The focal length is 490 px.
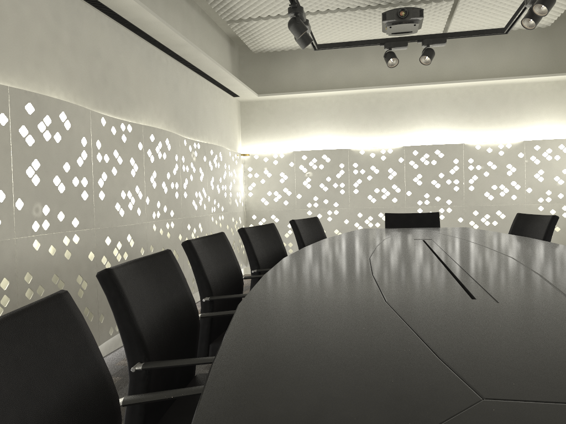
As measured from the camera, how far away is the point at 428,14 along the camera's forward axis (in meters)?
4.37

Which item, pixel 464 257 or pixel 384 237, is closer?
pixel 464 257

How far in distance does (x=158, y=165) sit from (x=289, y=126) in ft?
8.01

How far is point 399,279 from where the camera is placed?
144cm

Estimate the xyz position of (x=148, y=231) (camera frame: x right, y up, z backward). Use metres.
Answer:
(-0.91, -0.13, -3.31)

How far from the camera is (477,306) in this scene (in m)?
1.07

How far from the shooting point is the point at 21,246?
215 cm

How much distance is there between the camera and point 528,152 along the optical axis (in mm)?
4983

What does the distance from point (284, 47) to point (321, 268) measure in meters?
4.01

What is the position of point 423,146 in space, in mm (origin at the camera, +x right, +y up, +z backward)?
(1483, 691, -5169)

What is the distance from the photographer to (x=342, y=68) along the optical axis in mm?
5470

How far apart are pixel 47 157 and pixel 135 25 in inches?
48.7

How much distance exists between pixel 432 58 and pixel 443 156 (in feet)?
5.45

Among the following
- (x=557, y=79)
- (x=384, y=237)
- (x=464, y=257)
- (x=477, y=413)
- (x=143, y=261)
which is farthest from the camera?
(x=557, y=79)

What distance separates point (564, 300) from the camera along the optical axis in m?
1.11

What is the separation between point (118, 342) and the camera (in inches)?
119

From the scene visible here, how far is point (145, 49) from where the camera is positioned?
344 cm

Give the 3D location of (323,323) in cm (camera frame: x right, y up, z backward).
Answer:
(8, -22, -96)

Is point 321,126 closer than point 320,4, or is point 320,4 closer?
point 320,4

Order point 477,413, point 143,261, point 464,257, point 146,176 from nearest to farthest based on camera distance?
point 477,413
point 143,261
point 464,257
point 146,176

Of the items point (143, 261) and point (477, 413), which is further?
point (143, 261)

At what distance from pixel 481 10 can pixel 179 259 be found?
3361 mm

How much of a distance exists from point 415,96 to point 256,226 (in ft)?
11.0
